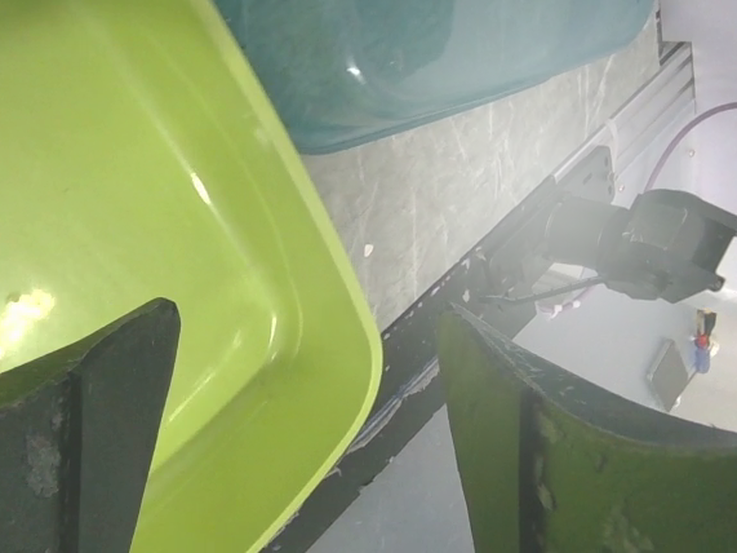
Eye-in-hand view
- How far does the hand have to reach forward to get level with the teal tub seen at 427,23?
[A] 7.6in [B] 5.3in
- A
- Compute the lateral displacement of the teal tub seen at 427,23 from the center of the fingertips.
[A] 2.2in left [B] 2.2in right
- B
